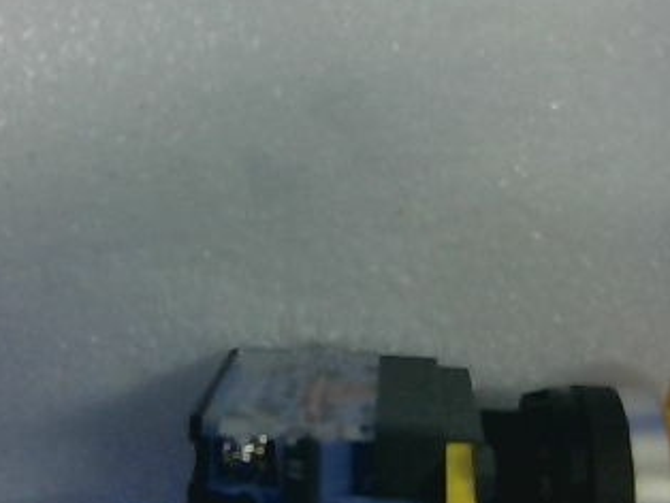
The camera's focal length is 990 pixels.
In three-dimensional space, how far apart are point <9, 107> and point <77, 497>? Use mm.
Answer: They're about 67 mm apart.
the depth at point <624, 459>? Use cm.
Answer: Somewhere near 13.8 cm.
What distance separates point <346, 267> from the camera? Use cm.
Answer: Somewhere near 16.5 cm.
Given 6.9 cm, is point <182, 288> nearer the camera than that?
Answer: no
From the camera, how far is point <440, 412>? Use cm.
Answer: Depth: 14.2 cm.
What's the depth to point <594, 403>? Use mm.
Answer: Point <594, 403> sits about 145 mm away.
